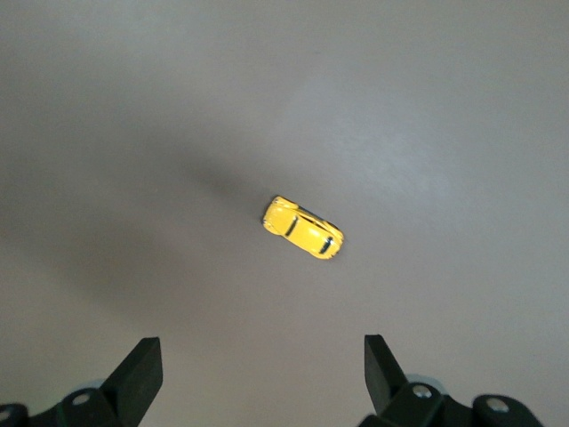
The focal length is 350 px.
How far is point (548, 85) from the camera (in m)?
0.398
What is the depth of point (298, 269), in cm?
47.0
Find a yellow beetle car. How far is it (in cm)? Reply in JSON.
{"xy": [287, 220], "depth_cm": 41.7}
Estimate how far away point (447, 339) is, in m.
0.468
